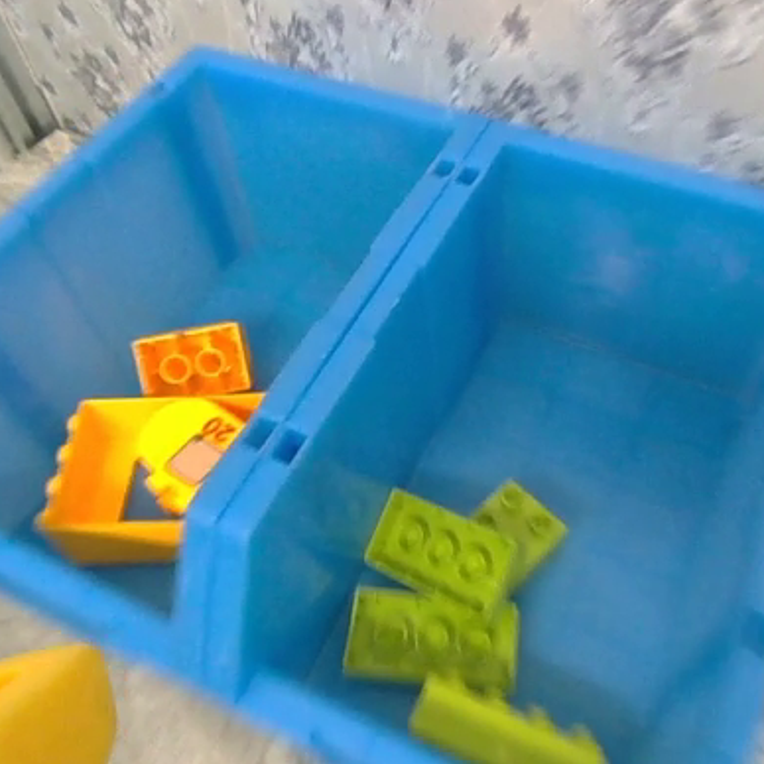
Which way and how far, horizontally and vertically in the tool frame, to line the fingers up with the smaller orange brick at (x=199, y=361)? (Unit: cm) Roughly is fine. left by 11 cm and down by 7 cm
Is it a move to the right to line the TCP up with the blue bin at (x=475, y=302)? yes
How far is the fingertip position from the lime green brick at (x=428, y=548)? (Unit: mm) 208 mm
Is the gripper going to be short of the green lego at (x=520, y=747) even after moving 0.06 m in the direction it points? yes
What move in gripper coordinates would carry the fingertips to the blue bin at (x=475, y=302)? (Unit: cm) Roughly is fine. right by 1 cm, down by 4 cm and forward by 26 cm
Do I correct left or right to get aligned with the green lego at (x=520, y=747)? right
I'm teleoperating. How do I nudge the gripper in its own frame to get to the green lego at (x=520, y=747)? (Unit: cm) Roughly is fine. right by 3 cm, down by 14 cm and forward by 11 cm
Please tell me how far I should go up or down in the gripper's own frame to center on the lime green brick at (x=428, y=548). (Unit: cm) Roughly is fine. down by 11 cm
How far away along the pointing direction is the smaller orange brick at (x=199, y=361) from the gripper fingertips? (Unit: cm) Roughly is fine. 26 cm
